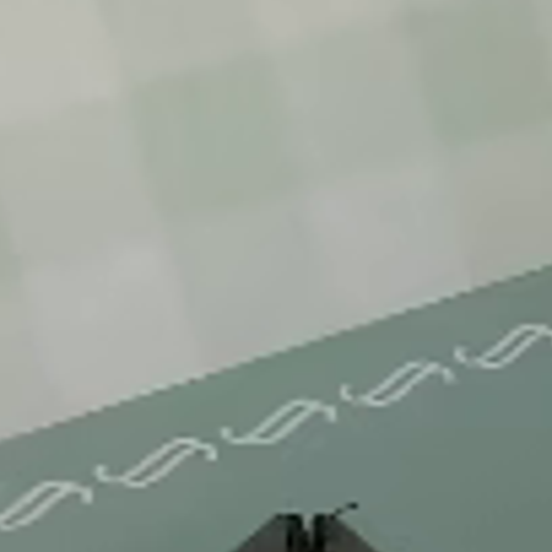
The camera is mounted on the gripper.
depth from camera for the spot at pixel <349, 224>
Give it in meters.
The camera is 0.352 m from the spot at pixel <349, 224>.
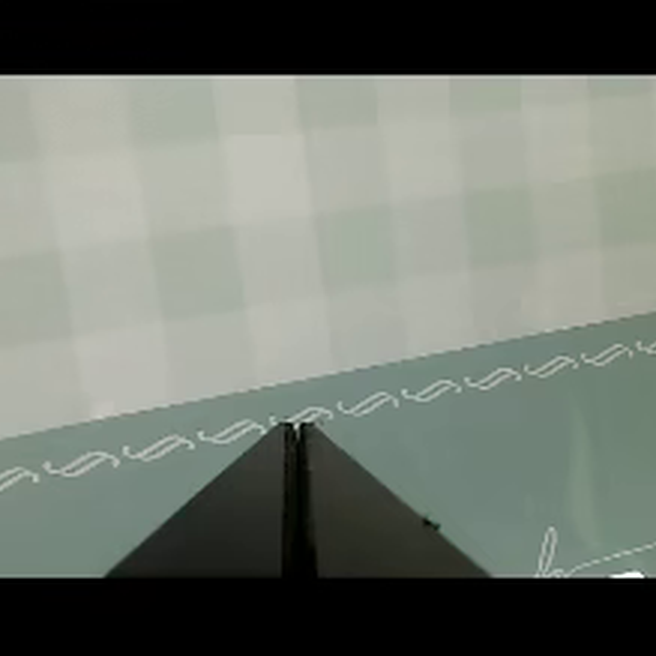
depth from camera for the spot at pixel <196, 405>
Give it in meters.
The camera is 0.333 m from the spot at pixel <196, 405>.
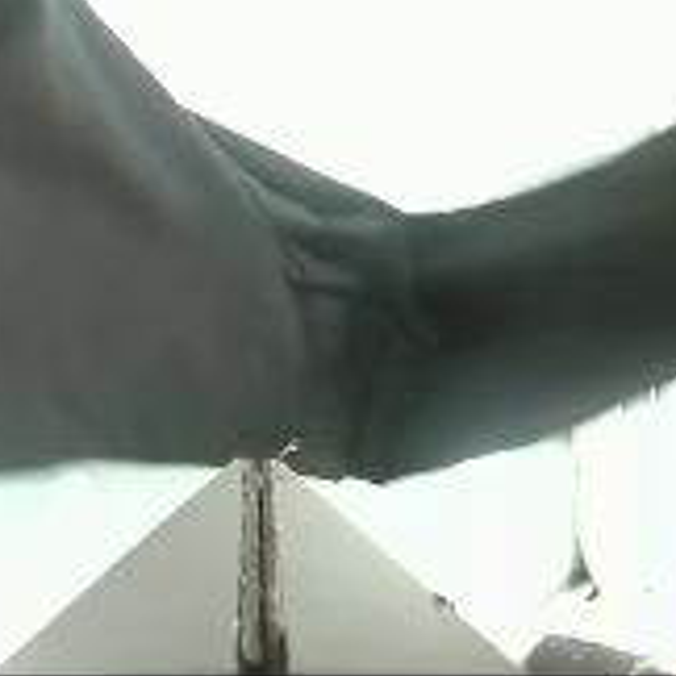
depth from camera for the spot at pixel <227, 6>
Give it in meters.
The camera is 0.433 m from the spot at pixel <227, 6>.
